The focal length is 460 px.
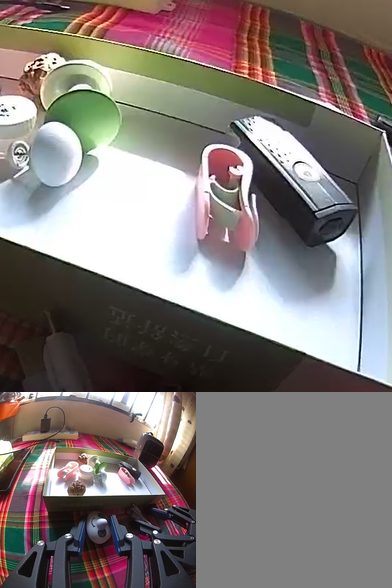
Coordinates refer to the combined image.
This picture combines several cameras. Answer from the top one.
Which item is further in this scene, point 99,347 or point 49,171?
point 49,171

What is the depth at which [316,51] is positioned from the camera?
0.42 meters

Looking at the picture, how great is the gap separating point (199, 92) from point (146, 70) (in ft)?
0.10

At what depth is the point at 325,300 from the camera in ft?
0.56

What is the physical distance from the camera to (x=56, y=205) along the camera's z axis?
174 millimetres

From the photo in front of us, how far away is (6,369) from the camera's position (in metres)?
0.12

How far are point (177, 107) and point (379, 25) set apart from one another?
0.38 m

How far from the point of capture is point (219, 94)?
0.23 m

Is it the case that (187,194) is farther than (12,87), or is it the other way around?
(12,87)

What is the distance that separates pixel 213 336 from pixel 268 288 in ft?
0.20

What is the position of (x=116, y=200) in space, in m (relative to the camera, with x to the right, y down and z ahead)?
(-0.032, 0.002, 0.184)

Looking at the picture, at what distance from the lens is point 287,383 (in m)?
0.11

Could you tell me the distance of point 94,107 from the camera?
0.611ft

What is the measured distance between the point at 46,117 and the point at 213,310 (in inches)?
4.07

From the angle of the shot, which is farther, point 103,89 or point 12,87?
point 12,87

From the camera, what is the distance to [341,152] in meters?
0.23

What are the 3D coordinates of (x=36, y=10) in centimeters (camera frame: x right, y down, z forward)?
(-12.8, -17.1, 36.6)
